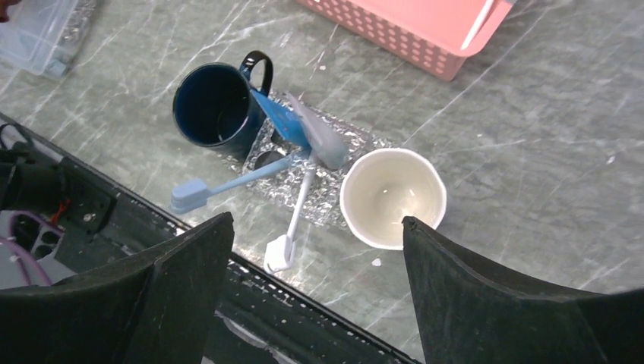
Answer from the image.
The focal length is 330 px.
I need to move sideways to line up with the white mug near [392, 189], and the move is 68 mm right.
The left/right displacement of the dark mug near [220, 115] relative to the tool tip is 131 mm left.
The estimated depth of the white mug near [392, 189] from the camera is 325 mm.
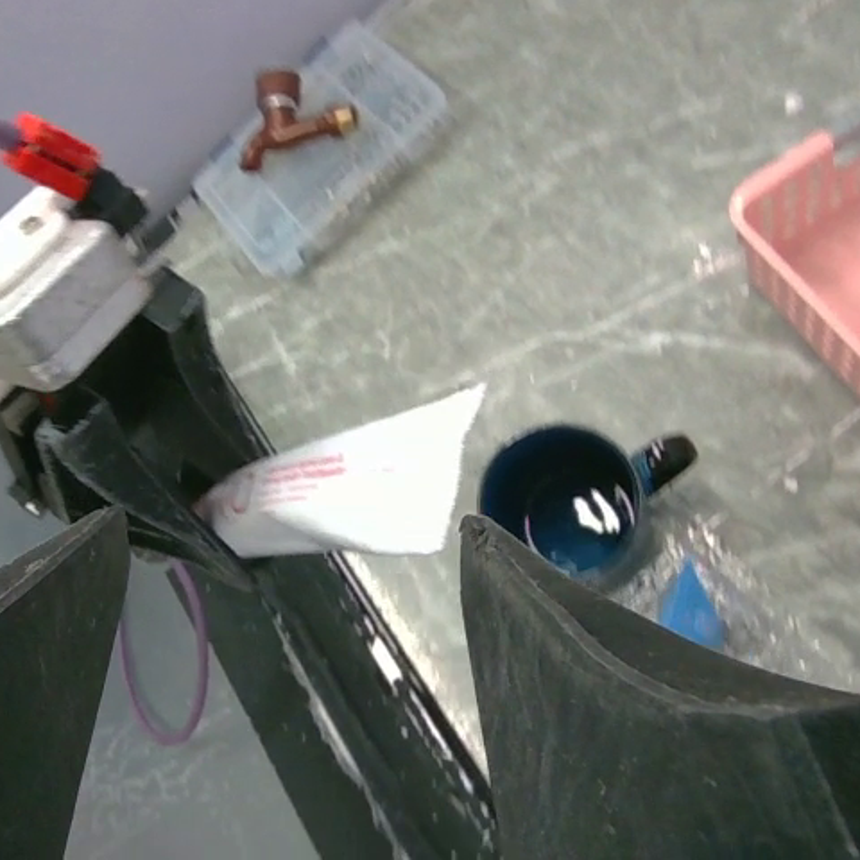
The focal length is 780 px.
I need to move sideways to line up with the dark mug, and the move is 163 mm right.
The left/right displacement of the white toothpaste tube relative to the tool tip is 16 mm right.
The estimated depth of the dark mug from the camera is 498 mm.
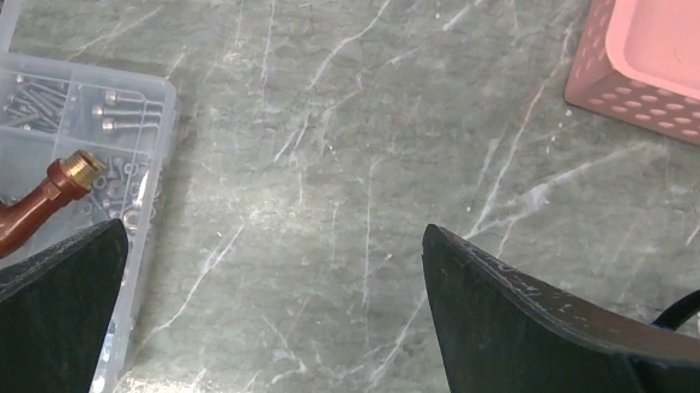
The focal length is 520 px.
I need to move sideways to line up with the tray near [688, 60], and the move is 273 mm right.
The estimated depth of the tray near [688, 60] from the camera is 349 mm.
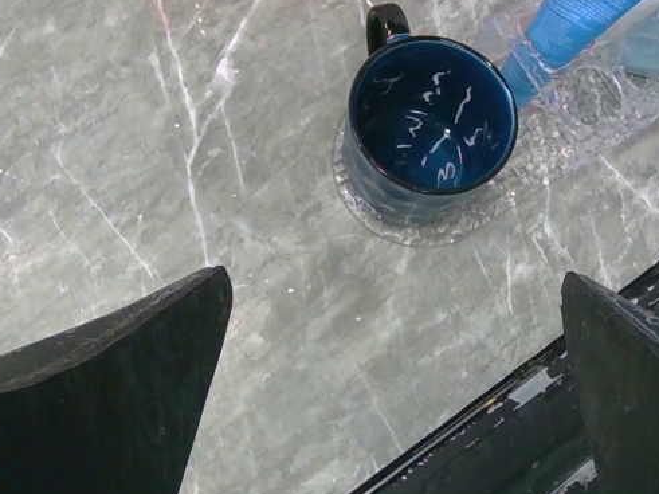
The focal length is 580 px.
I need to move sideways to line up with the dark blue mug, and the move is 14 mm right.
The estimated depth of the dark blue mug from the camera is 361 mm.
